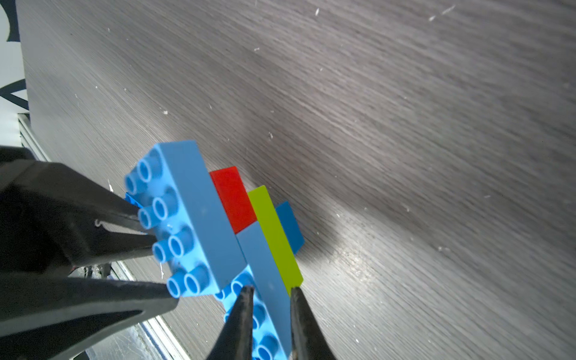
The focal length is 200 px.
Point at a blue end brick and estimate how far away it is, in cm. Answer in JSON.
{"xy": [169, 181], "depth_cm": 8.0}
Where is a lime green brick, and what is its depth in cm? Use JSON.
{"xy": [273, 221], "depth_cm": 11.9}
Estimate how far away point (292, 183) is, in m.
0.14
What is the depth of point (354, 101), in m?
0.11
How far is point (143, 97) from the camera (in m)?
0.21
